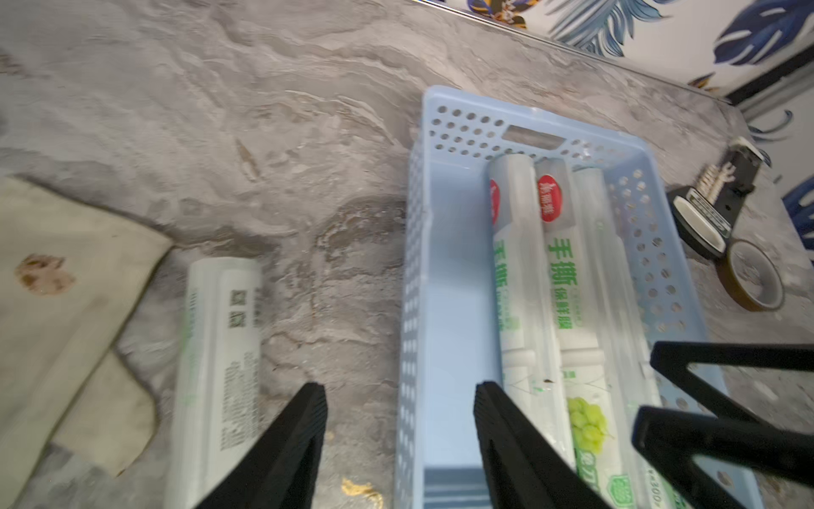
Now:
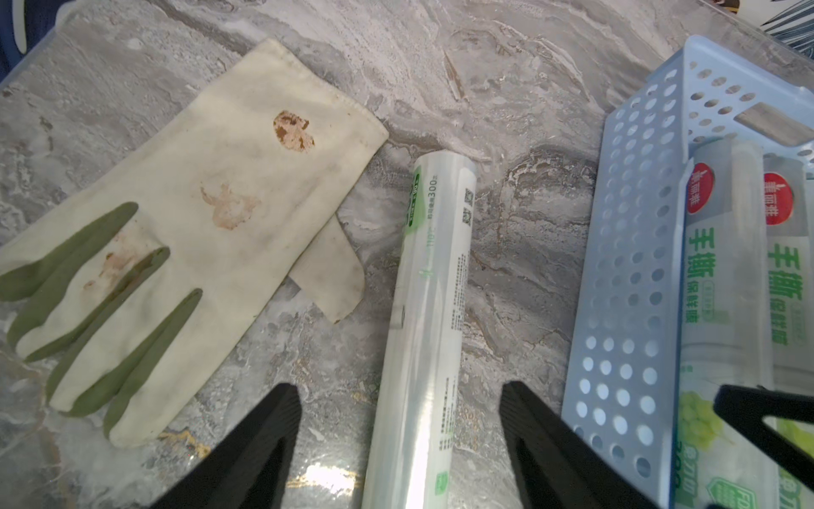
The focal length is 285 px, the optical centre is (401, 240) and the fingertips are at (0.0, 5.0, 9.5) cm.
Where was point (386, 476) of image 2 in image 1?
out of view
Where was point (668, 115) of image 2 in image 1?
[421, 157]
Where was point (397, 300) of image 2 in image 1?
[171, 433]
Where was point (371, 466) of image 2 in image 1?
out of view
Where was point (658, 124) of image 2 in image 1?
[420, 167]
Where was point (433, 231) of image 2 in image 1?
[195, 350]
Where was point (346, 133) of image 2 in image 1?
[113, 257]
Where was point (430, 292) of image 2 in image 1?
[193, 420]
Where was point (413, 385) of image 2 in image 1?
out of view
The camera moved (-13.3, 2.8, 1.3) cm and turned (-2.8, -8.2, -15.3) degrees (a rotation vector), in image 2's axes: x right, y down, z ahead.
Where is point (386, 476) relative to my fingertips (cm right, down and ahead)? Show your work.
Match in image 1: out of view, so can't triangulate
Estimated depth ≈ 15.8 cm
Right of the camera ≈ -0.9 cm
Down from the camera ≈ 12.3 cm
From the fingertips = (right, down, depth) - fingertips = (-0.9, 12.3, 15.8) - (0.0, 5.0, 9.5) = (-0.9, 7.3, 6.3) cm
Between the fingers? no
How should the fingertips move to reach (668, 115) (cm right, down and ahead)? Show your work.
Match in image 1: (421, 157)
Lens distortion: small
With the camera's turn undone = (421, 157) rotated by (2.8, 8.2, 15.3) degrees = (487, 154)
Shift in x = 487 - 668 = -181 px
Pixels from centre = 487 - 401 = 86 px
Depth = (focal length · move right - pixels from centre · move ahead) / shift = (285 · (-13.3) - 86 · 1.3) / (-181) = (-3790.5 - 111.8) / (-181) = -3902.3 / (-181) = 21.6 cm
Right of the camera ≈ 20.4 cm
Down from the camera ≈ -8.9 cm
From the fingertips = (right, down, depth) - fingertips = (20.4, -8.9, 21.6) - (0.0, 5.0, 9.5) = (20.4, -13.9, 12.1) cm
Between the fingers? no
